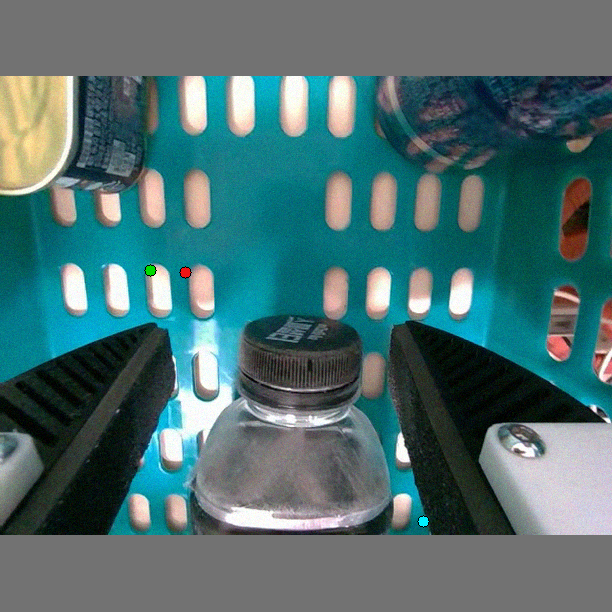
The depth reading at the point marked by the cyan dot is 18.3cm.
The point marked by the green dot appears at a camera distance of 15.3cm.
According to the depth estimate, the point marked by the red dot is 15.4cm from the camera.
